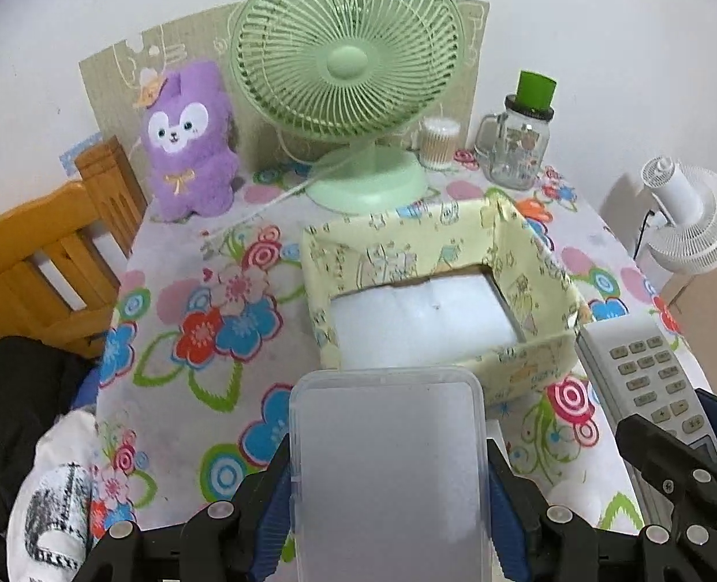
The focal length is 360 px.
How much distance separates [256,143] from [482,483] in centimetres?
55.6

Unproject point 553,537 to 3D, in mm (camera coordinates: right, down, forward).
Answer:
(44, 54, 56)

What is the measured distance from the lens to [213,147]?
417 millimetres

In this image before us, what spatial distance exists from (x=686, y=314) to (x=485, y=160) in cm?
119.6

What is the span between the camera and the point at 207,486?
240mm

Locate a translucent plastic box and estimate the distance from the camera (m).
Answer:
[391,502], 0.083 m

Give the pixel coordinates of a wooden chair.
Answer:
[37, 260]

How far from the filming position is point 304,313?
35.0 centimetres

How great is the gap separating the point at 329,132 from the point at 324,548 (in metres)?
0.37

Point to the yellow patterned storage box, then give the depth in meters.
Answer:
(528,361), 0.214 meters

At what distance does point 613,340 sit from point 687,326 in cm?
144.1

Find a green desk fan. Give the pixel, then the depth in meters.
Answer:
(349, 64), 0.264 meters

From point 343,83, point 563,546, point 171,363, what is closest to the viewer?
point 563,546

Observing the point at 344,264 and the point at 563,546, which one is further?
the point at 344,264

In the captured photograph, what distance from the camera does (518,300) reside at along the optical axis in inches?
12.06

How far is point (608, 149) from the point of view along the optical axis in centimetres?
61.1

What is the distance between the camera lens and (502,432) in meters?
0.26

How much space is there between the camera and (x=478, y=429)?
9.0 centimetres

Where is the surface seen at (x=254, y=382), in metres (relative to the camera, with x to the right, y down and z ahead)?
(-0.094, 0.080, 0.302)

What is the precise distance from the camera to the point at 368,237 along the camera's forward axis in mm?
298

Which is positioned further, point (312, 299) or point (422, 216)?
point (422, 216)
